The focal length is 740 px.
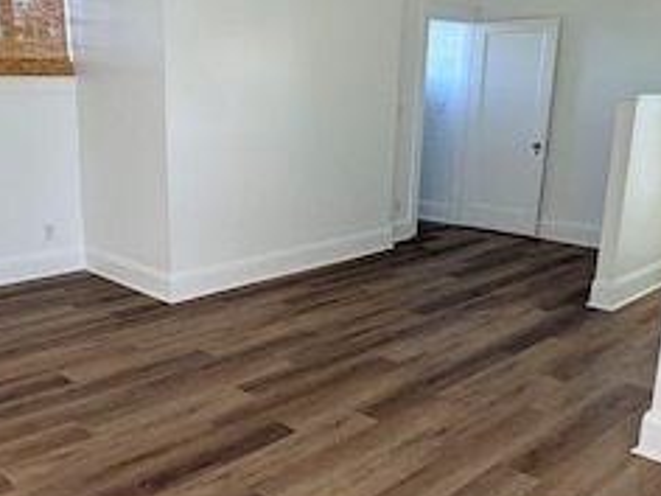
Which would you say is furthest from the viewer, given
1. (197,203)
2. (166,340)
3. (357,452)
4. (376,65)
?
(376,65)

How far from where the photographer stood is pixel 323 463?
9.50 ft

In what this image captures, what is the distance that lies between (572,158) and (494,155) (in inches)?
29.7

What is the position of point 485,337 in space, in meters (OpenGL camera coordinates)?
(0.89, -0.56, -4.48)

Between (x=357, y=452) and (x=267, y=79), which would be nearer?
(x=357, y=452)

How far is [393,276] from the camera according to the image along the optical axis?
580 centimetres

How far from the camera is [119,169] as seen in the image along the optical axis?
5.17 m

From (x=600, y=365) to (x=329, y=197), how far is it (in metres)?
2.60

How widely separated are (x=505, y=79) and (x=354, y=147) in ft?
6.95

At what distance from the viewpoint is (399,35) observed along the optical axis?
6.30 metres

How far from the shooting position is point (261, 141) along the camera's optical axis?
5.38 meters

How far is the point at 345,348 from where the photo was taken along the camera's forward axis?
4.18m

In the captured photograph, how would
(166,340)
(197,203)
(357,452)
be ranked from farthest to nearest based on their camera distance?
(197,203) > (166,340) > (357,452)

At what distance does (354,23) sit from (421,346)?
9.13 feet

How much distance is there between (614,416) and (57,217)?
4.03 metres

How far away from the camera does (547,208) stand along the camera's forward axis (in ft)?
24.0

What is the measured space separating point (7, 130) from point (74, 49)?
793 mm

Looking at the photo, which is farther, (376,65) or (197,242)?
(376,65)

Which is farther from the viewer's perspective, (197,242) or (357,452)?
(197,242)

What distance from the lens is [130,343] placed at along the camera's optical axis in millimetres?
4142

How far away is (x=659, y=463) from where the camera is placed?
3.07 meters

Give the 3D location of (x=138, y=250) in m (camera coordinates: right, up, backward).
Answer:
(-1.39, -0.03, -5.14)

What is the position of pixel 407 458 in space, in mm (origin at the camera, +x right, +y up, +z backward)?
(299, -866, -2975)
